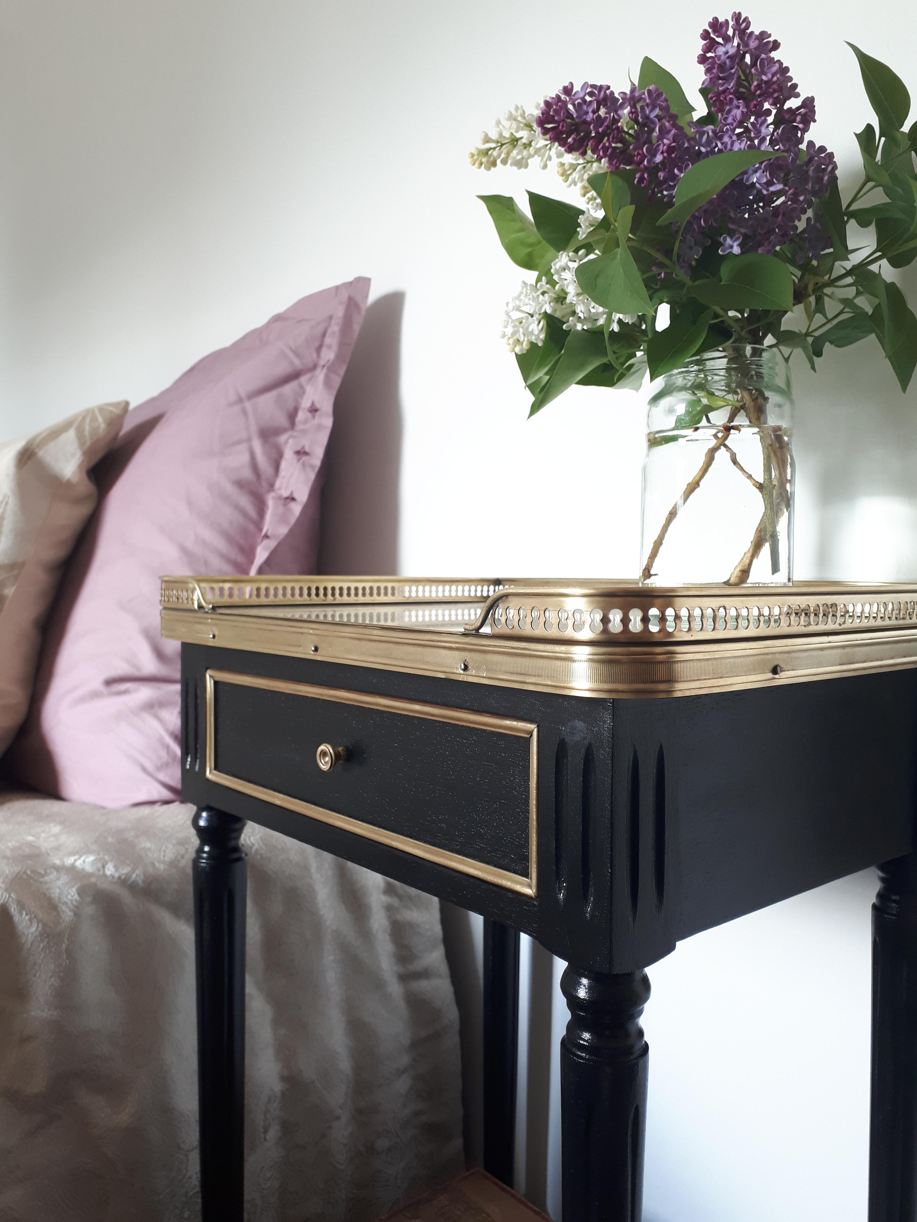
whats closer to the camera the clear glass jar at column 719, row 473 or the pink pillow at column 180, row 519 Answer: the clear glass jar
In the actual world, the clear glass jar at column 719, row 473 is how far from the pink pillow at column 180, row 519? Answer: 24.5 inches
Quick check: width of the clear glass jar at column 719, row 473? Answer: 3.7 inches
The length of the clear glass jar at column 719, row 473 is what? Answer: 5.8 inches
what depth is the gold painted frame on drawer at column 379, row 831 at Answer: 30.6 inches
